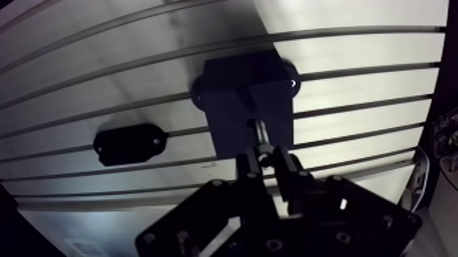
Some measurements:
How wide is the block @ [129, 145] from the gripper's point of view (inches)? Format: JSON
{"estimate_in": 1.8}
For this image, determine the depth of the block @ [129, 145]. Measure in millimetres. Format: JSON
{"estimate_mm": 311}
